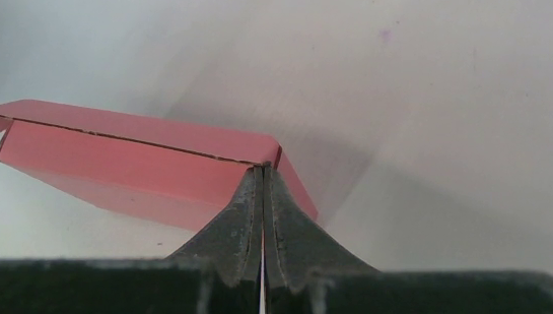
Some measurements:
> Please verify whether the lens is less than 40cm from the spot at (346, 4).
Yep
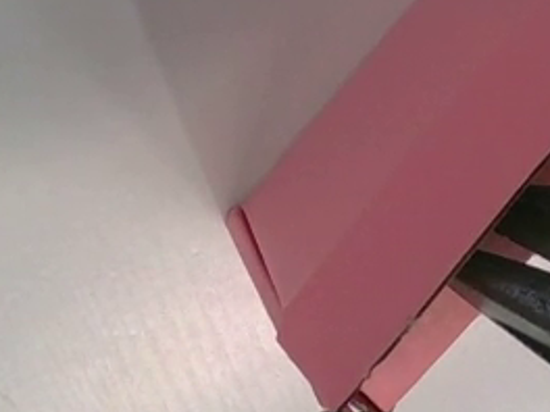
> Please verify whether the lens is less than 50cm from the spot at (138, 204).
Yep
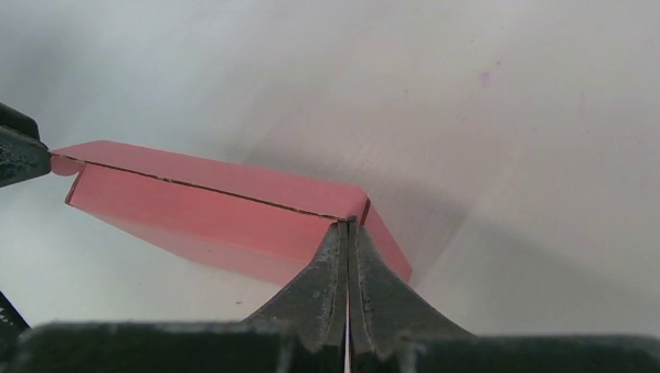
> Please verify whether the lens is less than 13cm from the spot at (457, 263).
Nope
